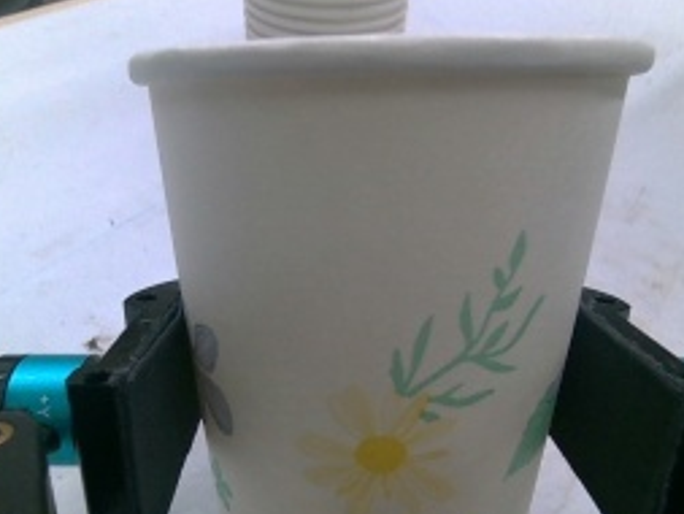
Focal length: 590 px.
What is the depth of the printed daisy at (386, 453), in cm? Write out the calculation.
Actual span: about 1.7 cm
Endpoints: (304, 453), (447, 453)
Span in pixels = 447 - 304 = 143 px
Depth = focal length * actual span / span in pixels = 590 * 1.7 / 143 = 7.0 cm
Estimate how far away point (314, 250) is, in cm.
6.0
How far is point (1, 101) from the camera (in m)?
0.268
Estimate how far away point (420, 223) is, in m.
0.058
